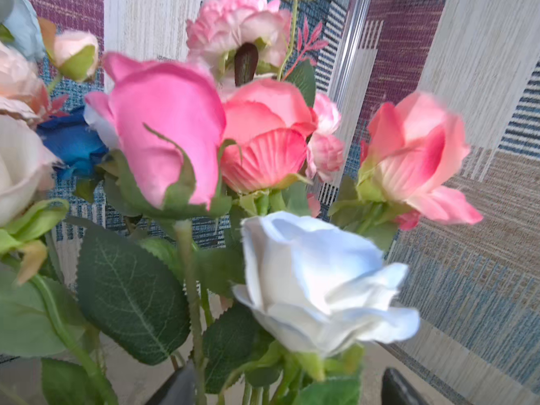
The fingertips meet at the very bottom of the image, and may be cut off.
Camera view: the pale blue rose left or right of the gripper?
From what I can see, right.

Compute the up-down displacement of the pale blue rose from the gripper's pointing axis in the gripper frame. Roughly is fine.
Moving 0.03 meters up aligns it.

